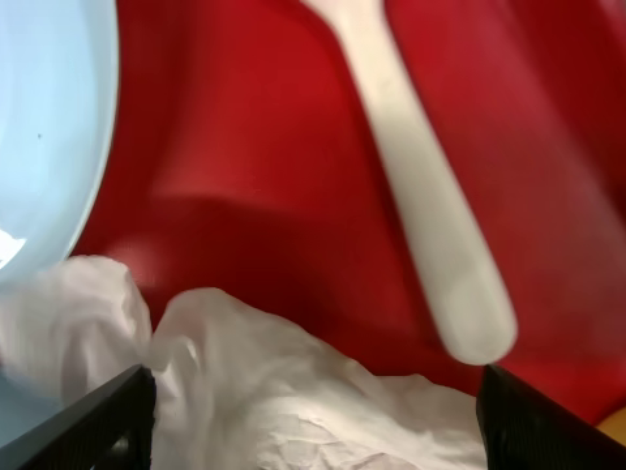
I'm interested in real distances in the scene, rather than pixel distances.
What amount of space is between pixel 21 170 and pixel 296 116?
0.076 m

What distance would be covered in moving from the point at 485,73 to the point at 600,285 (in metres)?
0.072

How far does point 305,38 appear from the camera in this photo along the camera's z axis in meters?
0.108

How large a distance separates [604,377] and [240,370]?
0.114 meters

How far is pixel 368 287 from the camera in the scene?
4.90 inches

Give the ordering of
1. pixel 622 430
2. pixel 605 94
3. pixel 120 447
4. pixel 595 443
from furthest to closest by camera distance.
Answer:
pixel 622 430
pixel 605 94
pixel 120 447
pixel 595 443

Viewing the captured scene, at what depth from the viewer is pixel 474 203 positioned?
11.8 cm

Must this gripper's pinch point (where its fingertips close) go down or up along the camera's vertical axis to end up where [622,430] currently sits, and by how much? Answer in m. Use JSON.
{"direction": "down", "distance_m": 0.026}

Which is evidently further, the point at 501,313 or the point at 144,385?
the point at 501,313

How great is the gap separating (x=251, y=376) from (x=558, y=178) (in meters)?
0.102

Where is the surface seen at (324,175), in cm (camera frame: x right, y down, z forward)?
(0.3, -1.6, 11.7)

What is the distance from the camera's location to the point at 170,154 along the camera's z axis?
116 millimetres

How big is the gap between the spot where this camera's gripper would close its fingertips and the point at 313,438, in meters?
0.036

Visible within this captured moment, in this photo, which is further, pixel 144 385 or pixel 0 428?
pixel 0 428

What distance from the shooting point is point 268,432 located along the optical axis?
0.391 ft

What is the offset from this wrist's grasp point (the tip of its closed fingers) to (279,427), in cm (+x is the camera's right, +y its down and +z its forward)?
(-1.0, 2.0, 2.4)

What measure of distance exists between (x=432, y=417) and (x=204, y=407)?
0.066 meters

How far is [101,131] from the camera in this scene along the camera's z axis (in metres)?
0.112

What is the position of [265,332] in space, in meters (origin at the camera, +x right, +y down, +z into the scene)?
(-0.014, 0.028, 0.121)

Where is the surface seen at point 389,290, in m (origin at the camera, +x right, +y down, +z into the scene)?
(0.023, 0.016, 0.125)

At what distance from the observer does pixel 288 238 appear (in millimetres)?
121

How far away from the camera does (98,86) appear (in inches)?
4.30

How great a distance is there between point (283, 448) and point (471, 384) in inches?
2.41

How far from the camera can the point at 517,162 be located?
115mm

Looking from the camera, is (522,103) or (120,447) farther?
(522,103)

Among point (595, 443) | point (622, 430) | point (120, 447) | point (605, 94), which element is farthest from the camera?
point (622, 430)

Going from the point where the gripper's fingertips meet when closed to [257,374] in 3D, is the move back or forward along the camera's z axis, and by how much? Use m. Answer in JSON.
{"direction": "forward", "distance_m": 0.023}
